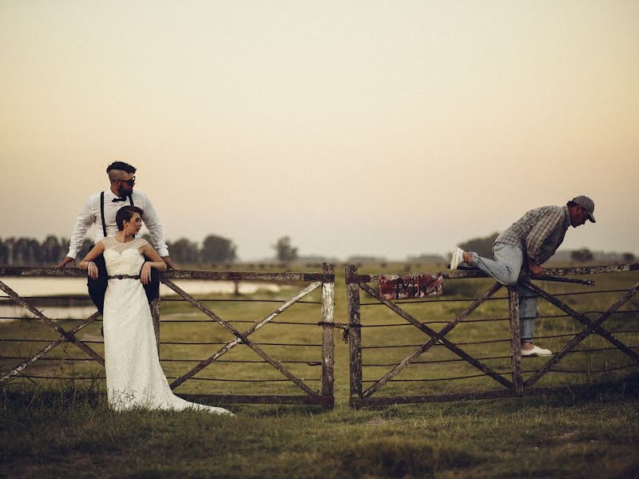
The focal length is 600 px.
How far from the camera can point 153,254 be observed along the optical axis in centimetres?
735

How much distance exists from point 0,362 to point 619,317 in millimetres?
15933

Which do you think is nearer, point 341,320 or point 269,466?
point 269,466

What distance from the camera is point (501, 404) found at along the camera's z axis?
26.4 ft

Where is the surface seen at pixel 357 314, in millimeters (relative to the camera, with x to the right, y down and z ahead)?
(491, 970, 7753)

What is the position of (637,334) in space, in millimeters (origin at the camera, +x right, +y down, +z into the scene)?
(7757, 2335, 14732)

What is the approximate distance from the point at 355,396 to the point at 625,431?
3.08 m

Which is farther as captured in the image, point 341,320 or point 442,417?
point 341,320

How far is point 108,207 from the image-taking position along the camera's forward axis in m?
7.36

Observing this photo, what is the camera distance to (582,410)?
287 inches

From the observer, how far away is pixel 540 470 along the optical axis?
16.5ft

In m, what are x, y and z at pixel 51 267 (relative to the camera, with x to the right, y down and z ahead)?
(-3.45, 0.37, 7.61)

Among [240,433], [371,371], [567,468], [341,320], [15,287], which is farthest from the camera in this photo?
[15,287]

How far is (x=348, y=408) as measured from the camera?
778 cm

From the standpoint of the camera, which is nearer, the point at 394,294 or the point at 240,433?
the point at 240,433

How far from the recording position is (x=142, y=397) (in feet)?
22.9

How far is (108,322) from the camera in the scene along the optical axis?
23.3ft

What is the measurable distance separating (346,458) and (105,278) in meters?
3.74

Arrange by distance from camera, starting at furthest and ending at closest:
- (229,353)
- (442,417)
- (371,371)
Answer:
(229,353) → (371,371) → (442,417)

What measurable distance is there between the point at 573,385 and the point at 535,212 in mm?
2389

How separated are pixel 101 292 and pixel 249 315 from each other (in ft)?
60.6

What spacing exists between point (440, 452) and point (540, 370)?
11.0ft

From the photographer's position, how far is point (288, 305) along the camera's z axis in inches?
304
